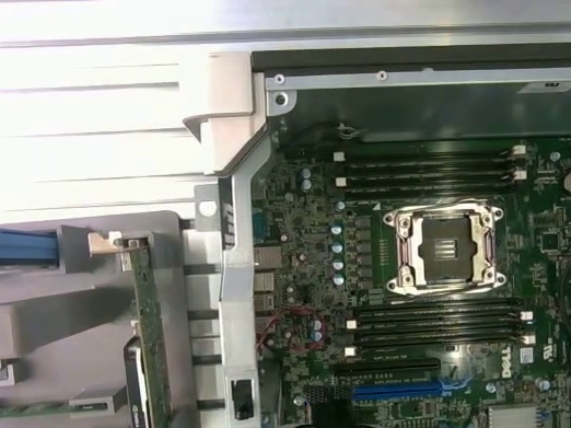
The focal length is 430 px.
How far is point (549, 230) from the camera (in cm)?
36.5
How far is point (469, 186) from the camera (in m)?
0.359
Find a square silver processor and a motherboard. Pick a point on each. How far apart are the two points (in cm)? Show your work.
Square silver processor: pixel (445, 241), depth: about 36.0 cm
Motherboard: pixel (411, 259), depth: about 35.6 cm
Offset across the image: about 3.3 cm
Depth offset = 36.0 - 35.6 = 0.4 cm
Straight-line distance = sqrt(offset across the image^2 + depth offset^2) = sqrt(3.3^2 + 0.4^2) = 3.3 cm
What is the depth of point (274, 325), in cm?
34.6
